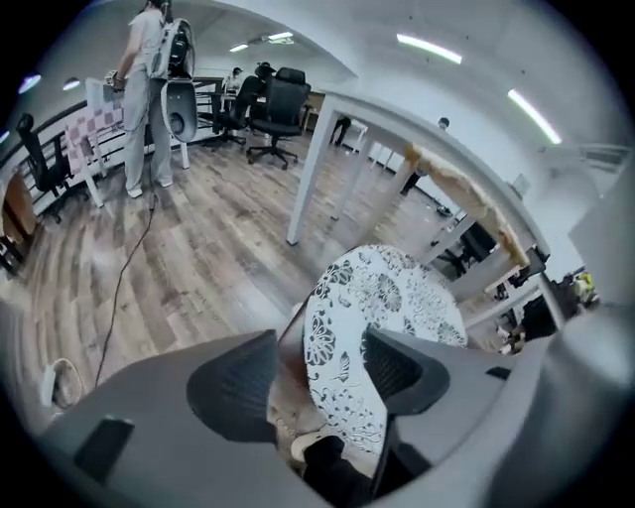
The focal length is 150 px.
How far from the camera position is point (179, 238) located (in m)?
0.680

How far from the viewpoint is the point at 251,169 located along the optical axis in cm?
139.3

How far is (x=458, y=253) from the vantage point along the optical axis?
1.393m

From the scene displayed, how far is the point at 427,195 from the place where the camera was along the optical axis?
3.282m

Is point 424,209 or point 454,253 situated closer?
point 454,253

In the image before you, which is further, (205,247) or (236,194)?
(236,194)

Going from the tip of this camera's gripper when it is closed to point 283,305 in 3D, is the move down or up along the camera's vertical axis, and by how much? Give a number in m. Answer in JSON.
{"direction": "down", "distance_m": 0.163}

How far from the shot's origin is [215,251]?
2.341 feet

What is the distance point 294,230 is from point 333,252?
0.302 m

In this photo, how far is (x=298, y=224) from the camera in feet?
2.568

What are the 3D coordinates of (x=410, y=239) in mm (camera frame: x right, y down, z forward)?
(963, -195, 1449)

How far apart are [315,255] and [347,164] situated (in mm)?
2436

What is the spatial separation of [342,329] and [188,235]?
969mm

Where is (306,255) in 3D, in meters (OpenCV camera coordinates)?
(-0.077, -0.014, 0.879)

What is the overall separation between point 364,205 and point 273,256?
1207 mm

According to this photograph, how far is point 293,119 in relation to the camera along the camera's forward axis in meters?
1.372

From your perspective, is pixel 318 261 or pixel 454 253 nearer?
pixel 318 261

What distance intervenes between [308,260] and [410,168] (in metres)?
0.700

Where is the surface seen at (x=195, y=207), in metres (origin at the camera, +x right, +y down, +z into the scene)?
(-0.861, -0.352, 0.855)

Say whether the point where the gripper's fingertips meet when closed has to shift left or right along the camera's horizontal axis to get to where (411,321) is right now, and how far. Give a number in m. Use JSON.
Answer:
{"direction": "right", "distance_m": 0.183}

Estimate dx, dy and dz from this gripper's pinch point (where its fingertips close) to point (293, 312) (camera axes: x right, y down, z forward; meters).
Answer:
(-0.125, 0.191, 0.543)

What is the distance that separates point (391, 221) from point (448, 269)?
0.836 meters

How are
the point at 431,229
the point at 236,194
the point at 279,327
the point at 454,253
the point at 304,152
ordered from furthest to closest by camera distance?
1. the point at 304,152
2. the point at 431,229
3. the point at 454,253
4. the point at 236,194
5. the point at 279,327

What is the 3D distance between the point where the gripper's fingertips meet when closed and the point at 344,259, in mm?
210

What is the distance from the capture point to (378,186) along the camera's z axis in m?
2.254

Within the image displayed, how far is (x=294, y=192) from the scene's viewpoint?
1.289 meters

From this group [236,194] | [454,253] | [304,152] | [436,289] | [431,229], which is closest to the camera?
[436,289]
